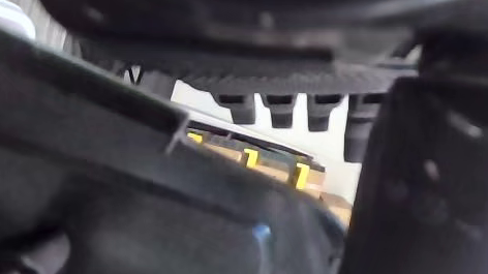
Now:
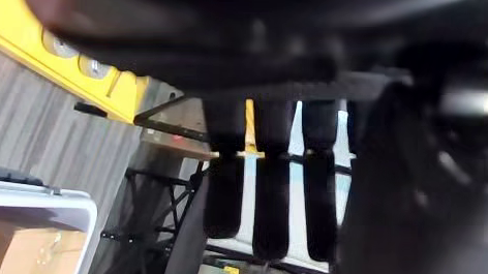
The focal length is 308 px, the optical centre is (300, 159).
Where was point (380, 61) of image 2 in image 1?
on the gripper
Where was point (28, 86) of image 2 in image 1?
out of view
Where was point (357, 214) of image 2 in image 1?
on the gripper
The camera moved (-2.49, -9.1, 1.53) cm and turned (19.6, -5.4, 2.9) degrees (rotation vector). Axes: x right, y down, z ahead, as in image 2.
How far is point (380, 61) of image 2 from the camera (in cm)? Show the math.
Same point in image 1: it moves with the camera, so can't triangulate
Estimated depth ≈ 5.0 cm
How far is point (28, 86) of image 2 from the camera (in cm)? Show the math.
Same point in image 1: out of view, so can't triangulate
Estimated depth ≈ 91.4 cm
